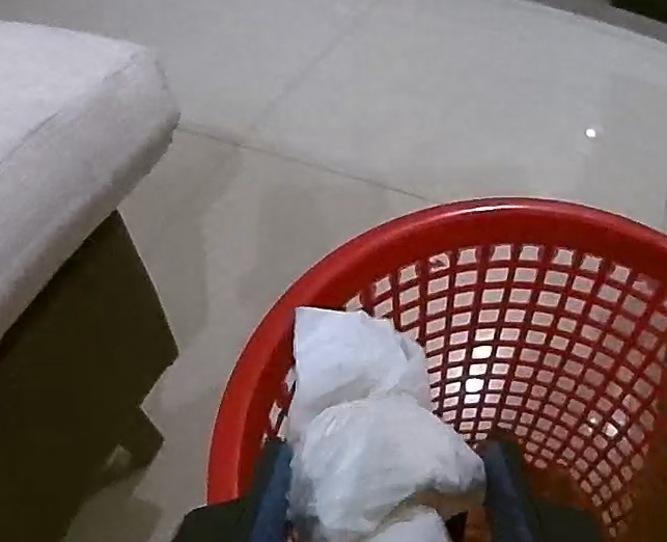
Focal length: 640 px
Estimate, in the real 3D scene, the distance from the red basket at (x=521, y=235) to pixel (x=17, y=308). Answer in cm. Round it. Around 24cm.
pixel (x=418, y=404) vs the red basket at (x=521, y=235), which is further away The red basket at (x=521, y=235).
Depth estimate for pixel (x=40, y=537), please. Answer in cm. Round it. Around 39cm.
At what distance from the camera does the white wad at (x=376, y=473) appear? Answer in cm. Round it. Around 11cm.
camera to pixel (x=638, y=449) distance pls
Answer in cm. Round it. Around 25cm.
